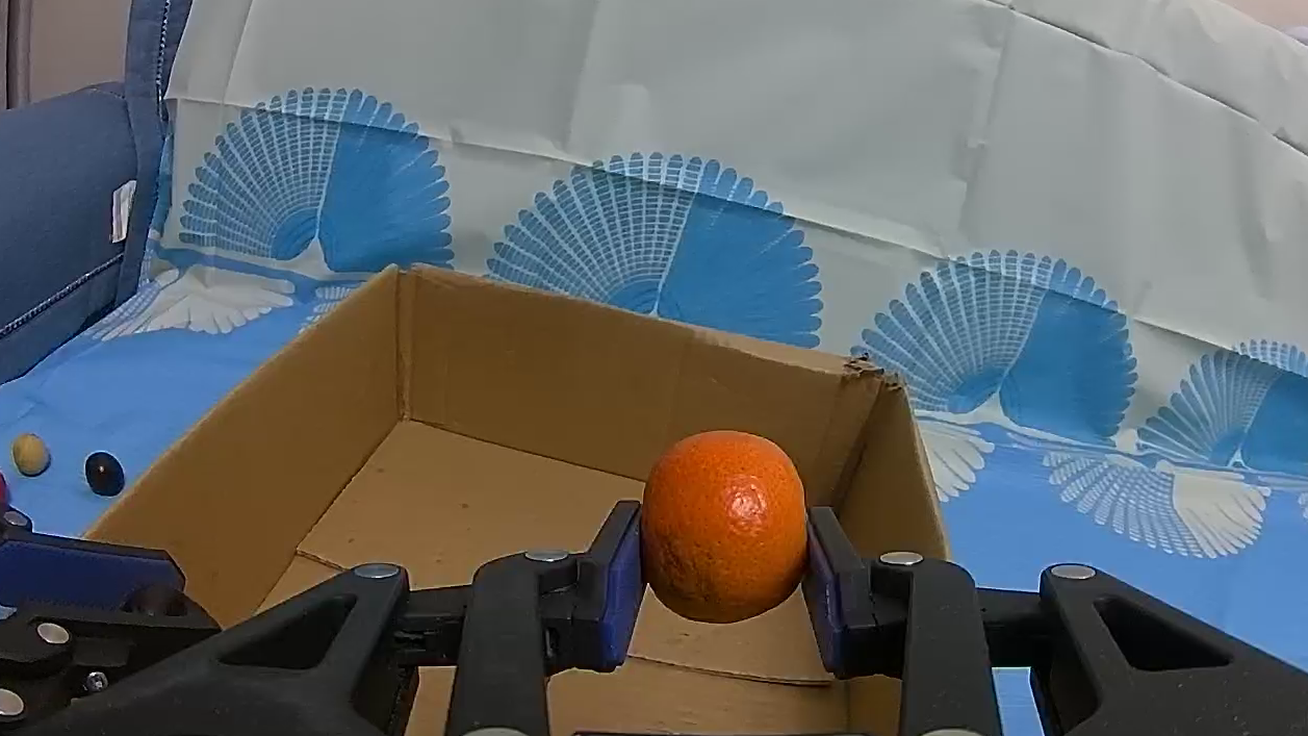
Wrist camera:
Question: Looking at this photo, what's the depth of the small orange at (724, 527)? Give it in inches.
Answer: 5 in

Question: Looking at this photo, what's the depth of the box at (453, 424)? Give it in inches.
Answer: 17 in

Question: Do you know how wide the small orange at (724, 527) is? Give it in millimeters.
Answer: 28 mm

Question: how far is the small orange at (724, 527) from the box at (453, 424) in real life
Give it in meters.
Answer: 0.36 m

